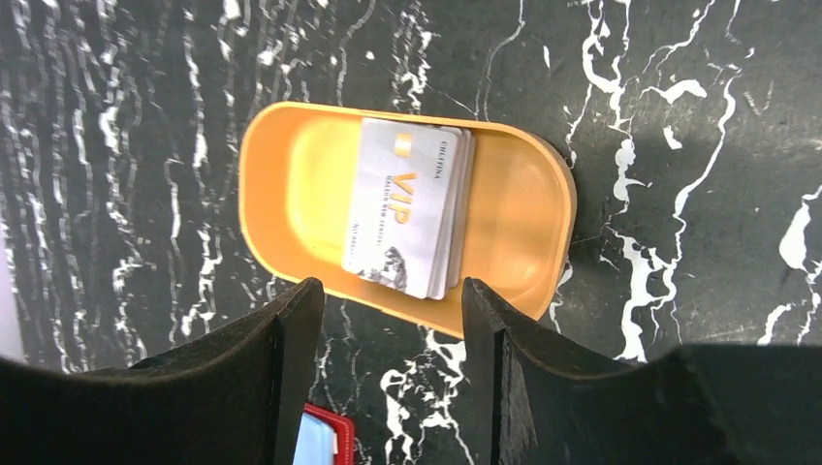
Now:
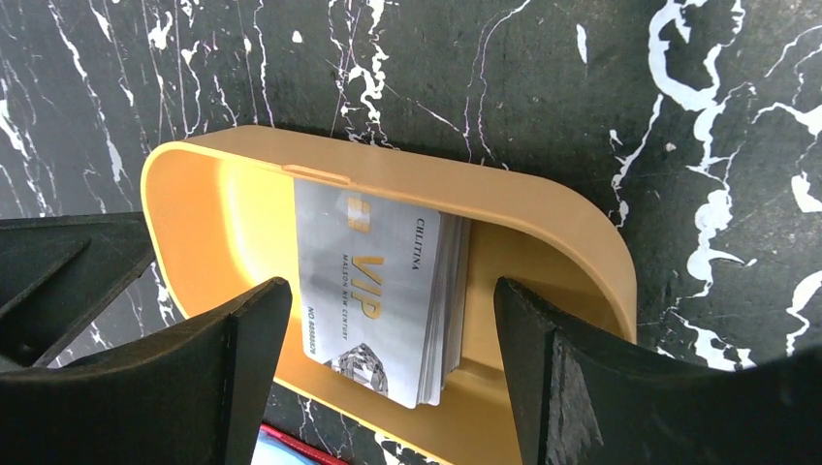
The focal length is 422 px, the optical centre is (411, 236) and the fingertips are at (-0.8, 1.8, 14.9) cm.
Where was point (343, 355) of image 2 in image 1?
[375, 261]
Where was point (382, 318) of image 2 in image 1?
[409, 221]
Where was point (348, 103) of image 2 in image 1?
[399, 96]
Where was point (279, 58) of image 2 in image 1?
[355, 69]
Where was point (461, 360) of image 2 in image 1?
[459, 279]
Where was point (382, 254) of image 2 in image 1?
[415, 171]
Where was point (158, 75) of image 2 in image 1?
[258, 82]
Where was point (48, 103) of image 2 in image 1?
[156, 107]
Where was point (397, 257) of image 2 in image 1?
[426, 171]
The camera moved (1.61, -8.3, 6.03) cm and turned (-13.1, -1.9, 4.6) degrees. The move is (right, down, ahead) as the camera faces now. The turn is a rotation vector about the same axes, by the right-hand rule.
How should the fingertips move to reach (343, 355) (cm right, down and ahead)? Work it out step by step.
Match in image 1: (375, 261)
Lens distortion: small
Corrected for the turn = (375, 261) rotated by (13.1, 1.9, -4.6) degrees = (387, 166)
Disparity in y = 166 - 355 = -189 px
Pixels from centre = 166 - 236 = -70 px
Depth = (focal length · move down - pixels from centre · move ahead) / disparity = (422 · (-8.3) - (-70) · 6.03) / (-189) = (-3502.6 - (-422.1)) / (-189) = -3080.5 / (-189) = 16.3 cm
Right of the camera = (x - centre x) · depth / focal length = (343 - 411) · 16.3 / 422 = -2.6 cm
Down from the camera = (y - centre y) · depth / focal length = (355 - 236) · 16.3 / 422 = 4.6 cm
Offset = (right, down, depth) - fingertips = (-2.6, 4.6, 16.3) - (-0.8, 1.8, 14.9) = (-1.8, 2.8, 1.4) cm
Between the fingers? no
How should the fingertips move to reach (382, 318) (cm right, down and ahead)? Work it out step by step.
Match in image 1: (409, 221)
Lens distortion: small
Corrected for the turn = (409, 221) rotated by (13.1, 1.9, -4.6) degrees = (418, 122)
Disparity in y = 122 - 318 = -196 px
Pixels from centre = 122 - 236 = -114 px
Depth = (focal length · move down - pixels from centre · move ahead) / disparity = (422 · (-8.3) - (-114) · 6.03) / (-196) = (-3502.6 - (-687.42)) / (-196) = -2815.18 / (-196) = 14.4 cm
Right of the camera = (x - centre x) · depth / focal length = (382 - 411) · 14.4 / 422 = -1.0 cm
Down from the camera = (y - centre y) · depth / focal length = (318 - 236) · 14.4 / 422 = 2.8 cm
Offset = (right, down, depth) - fingertips = (-1.0, 2.8, 14.4) - (-0.8, 1.8, 14.9) = (-0.2, 1.0, -0.5) cm
Between the fingers? yes
